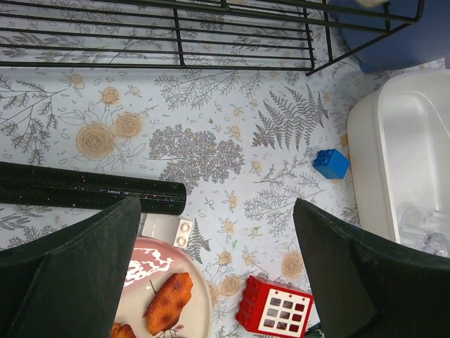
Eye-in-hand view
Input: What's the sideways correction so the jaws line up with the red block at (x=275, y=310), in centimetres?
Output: right: 7.7 cm
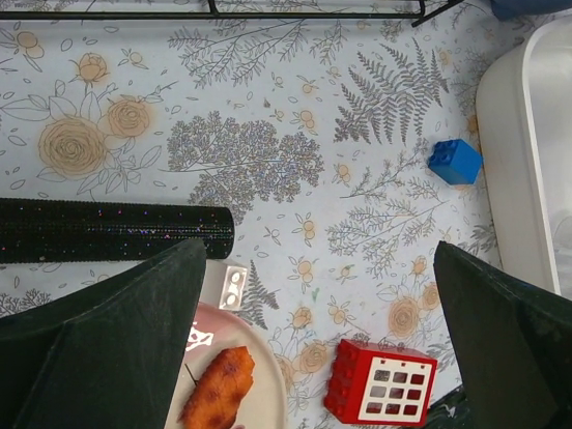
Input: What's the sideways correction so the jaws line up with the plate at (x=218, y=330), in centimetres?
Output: left: 8.0 cm
